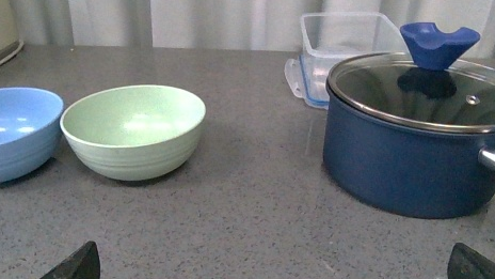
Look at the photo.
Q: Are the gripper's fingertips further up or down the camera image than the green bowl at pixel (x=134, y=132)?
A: down
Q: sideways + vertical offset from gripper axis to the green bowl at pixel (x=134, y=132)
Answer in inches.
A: 4.4 in to the left; 5.3 in down
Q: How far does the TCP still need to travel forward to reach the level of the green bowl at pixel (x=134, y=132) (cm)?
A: 33.4 cm
